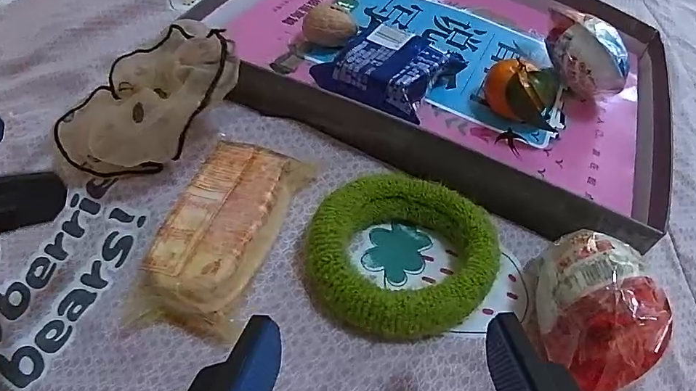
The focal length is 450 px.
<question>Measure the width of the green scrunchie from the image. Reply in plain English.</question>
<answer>It measures about 2.9 inches.</answer>
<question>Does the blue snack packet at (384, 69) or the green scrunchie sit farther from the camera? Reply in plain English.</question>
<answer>The blue snack packet is the more distant one.</answer>
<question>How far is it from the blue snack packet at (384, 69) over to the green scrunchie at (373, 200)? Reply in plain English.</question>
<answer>Best guess: 3.2 inches.</answer>
